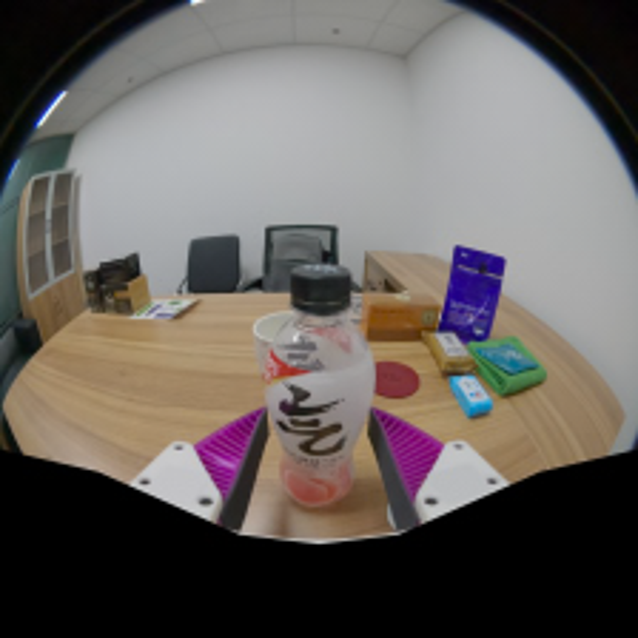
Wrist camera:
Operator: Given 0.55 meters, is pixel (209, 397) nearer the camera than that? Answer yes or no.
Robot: yes
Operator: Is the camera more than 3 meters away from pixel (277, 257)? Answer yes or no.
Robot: no
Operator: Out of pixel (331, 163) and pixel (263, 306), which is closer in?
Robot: pixel (263, 306)
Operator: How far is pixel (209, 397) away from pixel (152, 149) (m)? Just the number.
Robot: 2.15
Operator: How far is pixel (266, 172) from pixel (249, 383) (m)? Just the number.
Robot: 1.62
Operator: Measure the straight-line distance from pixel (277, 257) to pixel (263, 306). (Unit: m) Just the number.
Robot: 0.70
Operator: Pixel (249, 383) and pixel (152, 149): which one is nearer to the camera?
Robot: pixel (249, 383)
